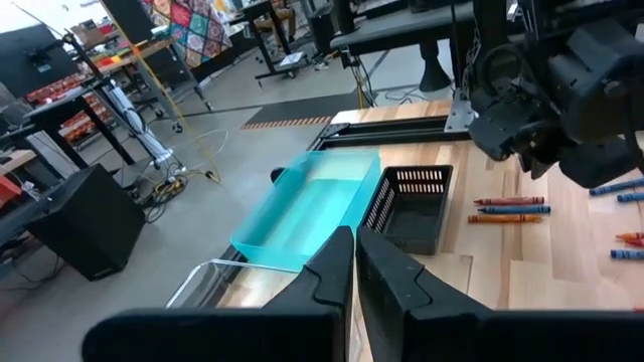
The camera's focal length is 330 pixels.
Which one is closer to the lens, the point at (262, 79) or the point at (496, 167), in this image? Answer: the point at (496, 167)
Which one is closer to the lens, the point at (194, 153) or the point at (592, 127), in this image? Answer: the point at (592, 127)
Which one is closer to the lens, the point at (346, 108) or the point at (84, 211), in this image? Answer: the point at (84, 211)
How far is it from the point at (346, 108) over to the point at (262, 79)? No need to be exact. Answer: 221 cm
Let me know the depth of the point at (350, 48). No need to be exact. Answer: 101 cm
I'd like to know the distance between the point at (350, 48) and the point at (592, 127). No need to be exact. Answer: 86 cm
